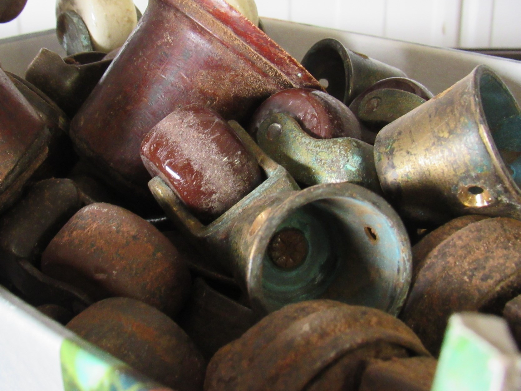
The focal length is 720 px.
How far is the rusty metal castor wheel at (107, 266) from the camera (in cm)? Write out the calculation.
Edge pixels: (60, 229), (187, 295)
Actual size ~ 3.1 cm
Apparent size = sqrt((187 - 60)**2 + (295 - 229)**2) = 143 px
Depth = focal length * actual size / apparent size = 720 * 3.1 / 143 = 15.6 cm
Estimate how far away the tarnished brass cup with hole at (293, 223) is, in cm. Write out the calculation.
Edge pixels: (229, 124), (399, 312)
Actual size ~ 5.4 cm
Apparent size = sqrt((399 - 229)**2 + (312 - 124)**2) = 253 px
Depth = focal length * actual size / apparent size = 720 * 5.4 / 253 = 15.4 cm
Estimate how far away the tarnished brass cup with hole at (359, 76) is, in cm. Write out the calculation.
Edge pixels: (321, 39), (402, 76)
Actual size ~ 2.9 cm
Apparent size = sqrt((402 - 321)**2 + (76 - 39)**2) = 89 px
Depth = focal length * actual size / apparent size = 720 * 2.9 / 89 = 23.5 cm
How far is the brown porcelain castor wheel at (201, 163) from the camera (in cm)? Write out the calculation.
Edge pixels: (164, 117), (233, 204)
Actual size ~ 2.5 cm
Apparent size = sqrt((233 - 164)**2 + (204 - 117)**2) = 111 px
Depth = focal length * actual size / apparent size = 720 * 2.5 / 111 = 16.2 cm
